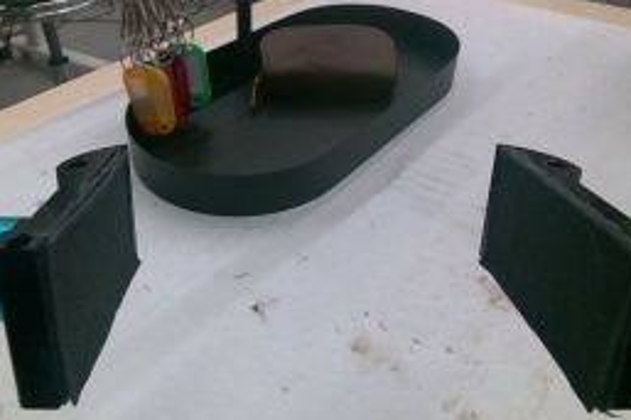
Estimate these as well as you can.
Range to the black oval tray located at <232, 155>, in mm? 356 millimeters.
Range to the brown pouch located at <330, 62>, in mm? 409 millimeters.
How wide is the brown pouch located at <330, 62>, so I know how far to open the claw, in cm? 10.2 centimeters.
